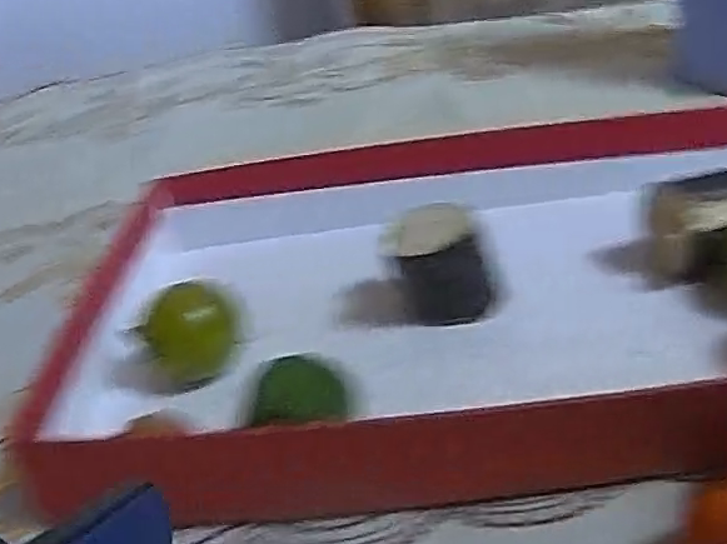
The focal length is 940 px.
For the green fruit @ (x=188, y=325) versus the red tray @ (x=549, y=190) in the camera frame, the vertical direction is down.
For the green fruit @ (x=188, y=325) to be centred across the width of the image, it must move to the right.
In this photo, the way the red tray @ (x=549, y=190) must go, left or right, to reach the green fruit @ (x=188, y=325) is left.
